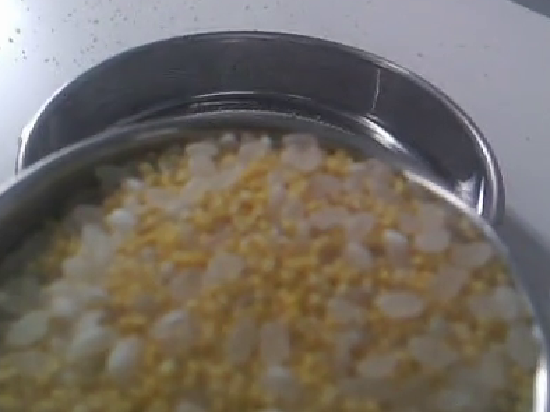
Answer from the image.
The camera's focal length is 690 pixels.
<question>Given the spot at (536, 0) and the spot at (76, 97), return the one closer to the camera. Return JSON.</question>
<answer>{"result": "spot at (76, 97)"}</answer>
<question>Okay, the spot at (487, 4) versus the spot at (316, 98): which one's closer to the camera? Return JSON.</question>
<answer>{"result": "spot at (316, 98)"}</answer>
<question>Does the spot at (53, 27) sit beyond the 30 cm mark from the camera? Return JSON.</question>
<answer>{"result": true}</answer>
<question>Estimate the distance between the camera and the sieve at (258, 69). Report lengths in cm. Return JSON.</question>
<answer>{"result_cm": 41.4}</answer>
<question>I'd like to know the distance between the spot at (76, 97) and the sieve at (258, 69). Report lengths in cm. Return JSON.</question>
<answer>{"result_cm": 12.0}</answer>
